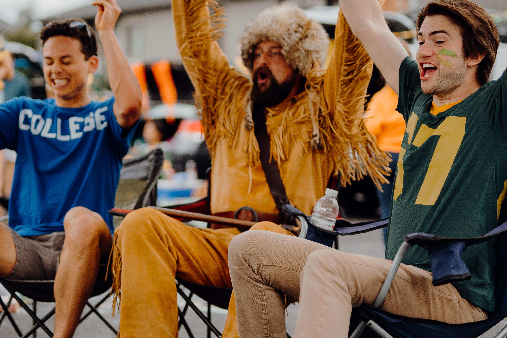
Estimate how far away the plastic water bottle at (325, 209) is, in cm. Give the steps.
Endpoints: (334, 189), (319, 228)
Physical span ≈ 14.7 cm
Span in the image = √((334 − 319)² + (228 − 189)²) = 42 px
Focal length ≈ 800 px
Depth = focal length × physical span / span in the image = 800 × 14.7 / 42 = 280.0 cm
